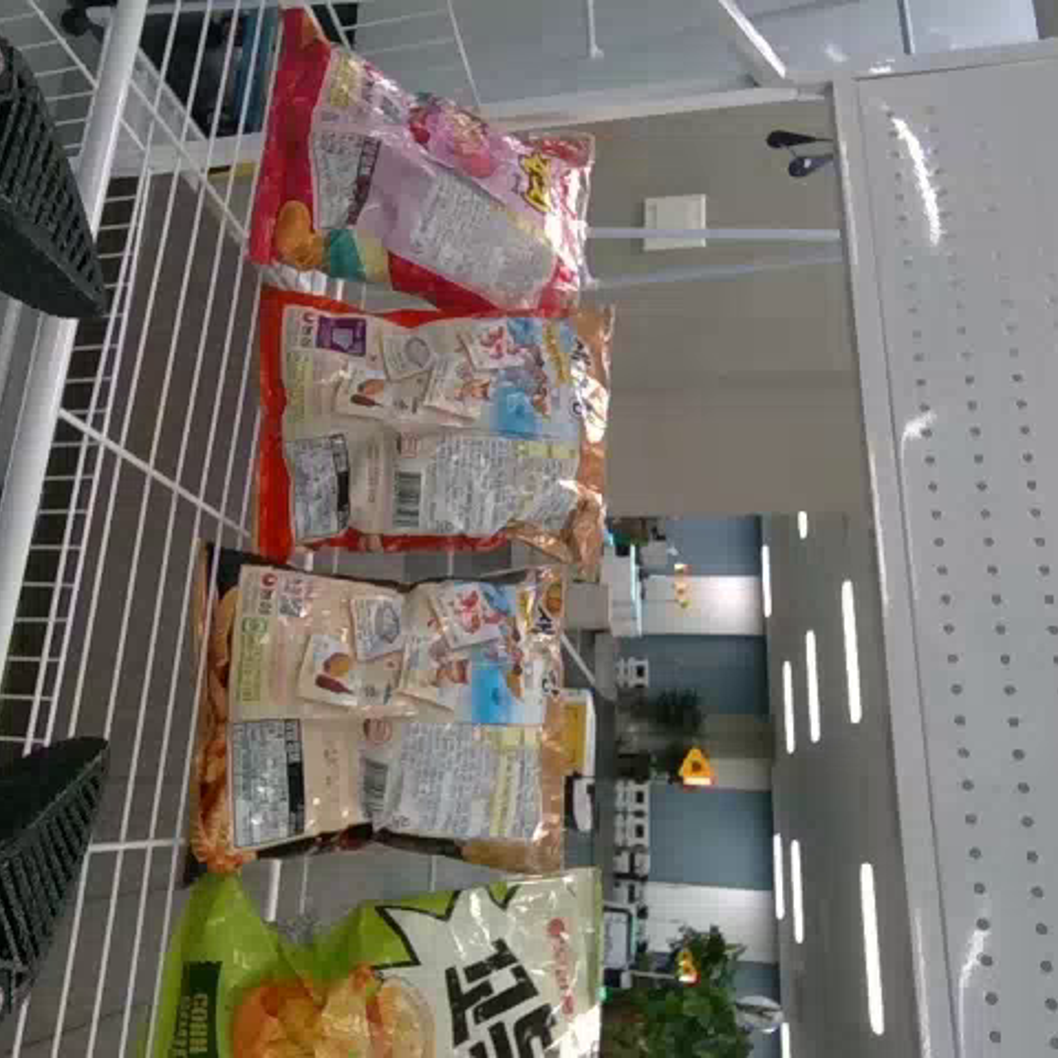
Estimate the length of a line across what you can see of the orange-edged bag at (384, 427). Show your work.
True size ≈ 20.0 cm
Edges: (263, 422), (604, 438)
Apparent size = √((604 − 263)² + (438 − 422)²) = 341 px
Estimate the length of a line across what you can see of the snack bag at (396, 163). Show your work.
True size ≈ 21.2 cm
Edges: (268, 134), (584, 207)
Apparent size = √((584 − 268)² + (207 − 134)²) = 324 px
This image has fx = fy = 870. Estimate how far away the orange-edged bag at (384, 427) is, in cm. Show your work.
Depth = focal length × true size ÷ apparent size = 870 × 20.0 ÷ 341 = 51.0 cm
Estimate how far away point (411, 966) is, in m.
0.410
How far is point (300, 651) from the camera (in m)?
0.439
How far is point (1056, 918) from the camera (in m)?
0.412
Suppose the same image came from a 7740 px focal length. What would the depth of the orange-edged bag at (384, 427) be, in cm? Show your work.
Depth = focal length × true size ÷ apparent size = 7740 × 20.0 ÷ 341 = 454.0 cm
